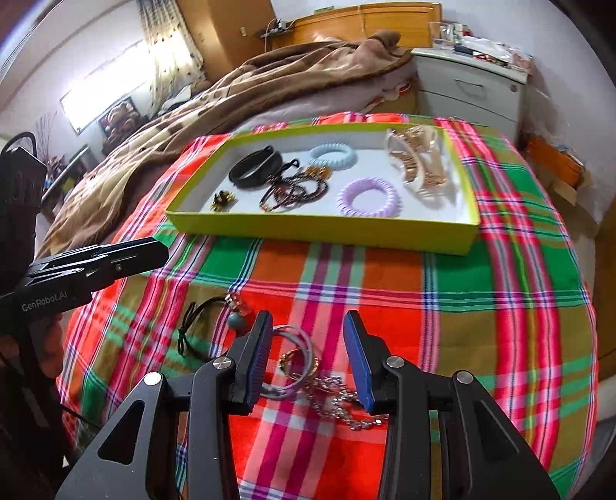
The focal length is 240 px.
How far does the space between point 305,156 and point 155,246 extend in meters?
0.20

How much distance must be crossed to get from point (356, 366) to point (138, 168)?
59.8 cm

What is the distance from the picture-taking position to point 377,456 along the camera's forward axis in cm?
9.0

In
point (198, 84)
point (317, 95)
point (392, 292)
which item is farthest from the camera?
point (198, 84)

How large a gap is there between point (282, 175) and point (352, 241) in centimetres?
12.7

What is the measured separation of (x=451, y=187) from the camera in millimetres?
179

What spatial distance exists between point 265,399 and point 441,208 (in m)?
0.20

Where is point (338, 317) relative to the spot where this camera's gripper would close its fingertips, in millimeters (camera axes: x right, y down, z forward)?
(19, 1, 15)

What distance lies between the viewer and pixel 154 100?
1.56 meters

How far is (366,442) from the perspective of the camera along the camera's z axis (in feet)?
0.32

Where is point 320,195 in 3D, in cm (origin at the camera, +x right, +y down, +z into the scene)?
(1.3, -5.7, 21.2)

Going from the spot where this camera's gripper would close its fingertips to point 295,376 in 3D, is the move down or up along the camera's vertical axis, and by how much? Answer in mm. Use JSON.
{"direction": "down", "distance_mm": 34}

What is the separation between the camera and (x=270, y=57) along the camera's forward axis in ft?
3.29

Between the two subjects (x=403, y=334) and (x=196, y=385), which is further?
(x=403, y=334)

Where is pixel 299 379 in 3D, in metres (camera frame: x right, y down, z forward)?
(-0.004, 0.068, 0.121)

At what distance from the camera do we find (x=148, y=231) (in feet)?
0.86

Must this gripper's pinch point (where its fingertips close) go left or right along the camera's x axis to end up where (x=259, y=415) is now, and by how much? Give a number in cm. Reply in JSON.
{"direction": "left", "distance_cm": 2.9}

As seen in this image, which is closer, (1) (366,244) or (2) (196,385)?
(2) (196,385)

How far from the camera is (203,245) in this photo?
0.708 feet

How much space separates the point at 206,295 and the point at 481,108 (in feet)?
2.85

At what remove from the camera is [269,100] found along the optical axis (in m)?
0.50

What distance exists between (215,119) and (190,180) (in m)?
0.37

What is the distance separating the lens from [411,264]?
6.04 inches

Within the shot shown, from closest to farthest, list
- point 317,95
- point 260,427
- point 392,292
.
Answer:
point 260,427 < point 392,292 < point 317,95

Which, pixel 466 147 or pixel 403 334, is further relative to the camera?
pixel 466 147

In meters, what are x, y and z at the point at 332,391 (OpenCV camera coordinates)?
(0.015, 0.075, 0.118)

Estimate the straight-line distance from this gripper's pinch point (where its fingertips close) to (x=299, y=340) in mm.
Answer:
20
